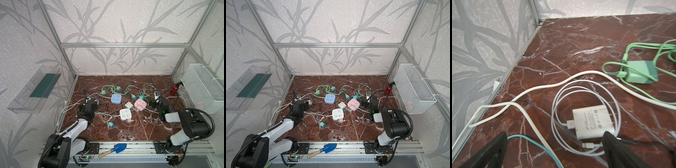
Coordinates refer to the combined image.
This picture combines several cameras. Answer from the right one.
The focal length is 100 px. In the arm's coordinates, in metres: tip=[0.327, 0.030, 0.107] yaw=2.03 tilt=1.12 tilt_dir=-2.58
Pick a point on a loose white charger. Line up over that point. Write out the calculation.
Loose white charger: pixel (592, 121)
Where the gripper would land: (564, 147)
Error right in the image ≈ 0.052 m
Error up in the image ≈ 0.032 m
Image right, in the arm's axes = (cos(yaw), sin(yaw)) = (cos(2.03), sin(2.03)) = (-0.443, 0.896)
Image up, in the arm's axes = (-sin(yaw), cos(yaw)) = (-0.896, -0.443)
Move = error right · image right + error up · image up = 0.052 · (-0.443, 0.896) + 0.032 · (-0.896, -0.443) = (-0.052, 0.032) m
Goal = tip + move = (0.327, 0.030) + (-0.052, 0.032) = (0.275, 0.062) m
Distance to move = √((-0.052)² + 0.032²) = 0.061 m
Lined up to begin with (within 0.02 m)? 0.061 ≥ 0.02, so no
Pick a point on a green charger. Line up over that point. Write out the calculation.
Green charger: pixel (640, 72)
Where the gripper would land: (564, 147)
Error right in the image ≈ 0.163 m
Error up in the image ≈ 0.113 m
Image right, in the arm's axes = (cos(yaw), sin(yaw)) = (cos(2.03), sin(2.03)) = (-0.443, 0.896)
Image up, in the arm's axes = (-sin(yaw), cos(yaw)) = (-0.896, -0.443)
Move = error right · image right + error up · image up = 0.163 · (-0.443, 0.896) + 0.113 · (-0.896, -0.443) = (-0.173, 0.096) m
Goal = tip + move = (0.327, 0.030) + (-0.173, 0.096) = (0.154, 0.126) m
Distance to move = √((-0.173)² + 0.096²) = 0.198 m
Lined up to begin with (within 0.02 m)? 0.198 ≥ 0.02, so no
